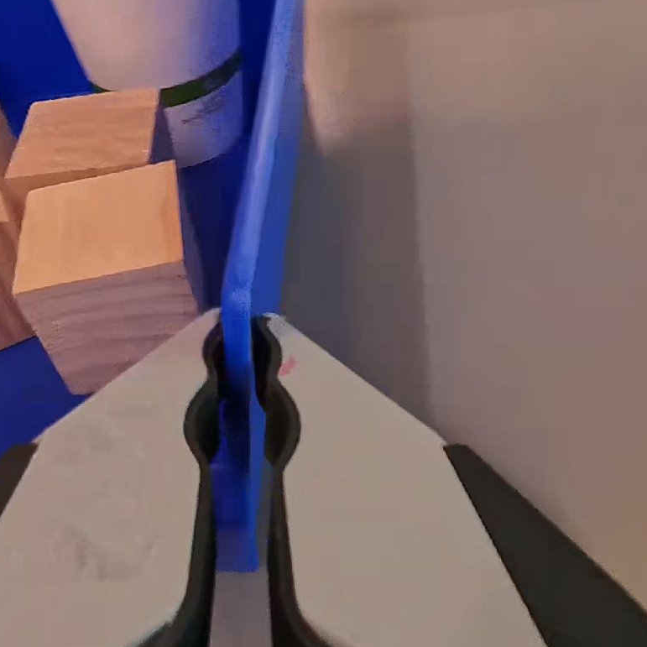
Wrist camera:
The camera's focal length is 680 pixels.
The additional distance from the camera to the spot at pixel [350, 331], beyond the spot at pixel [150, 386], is 14 cm.
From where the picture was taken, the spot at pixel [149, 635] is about 6 cm away.
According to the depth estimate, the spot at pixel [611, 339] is 23 cm from the camera.
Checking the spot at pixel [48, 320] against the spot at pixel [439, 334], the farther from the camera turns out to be the spot at pixel [439, 334].
